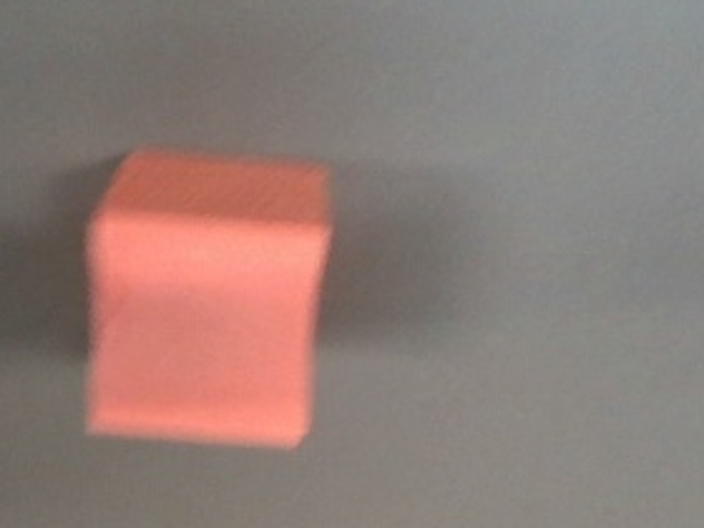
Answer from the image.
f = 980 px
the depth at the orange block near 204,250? 10.2in.
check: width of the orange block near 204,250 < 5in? Yes.
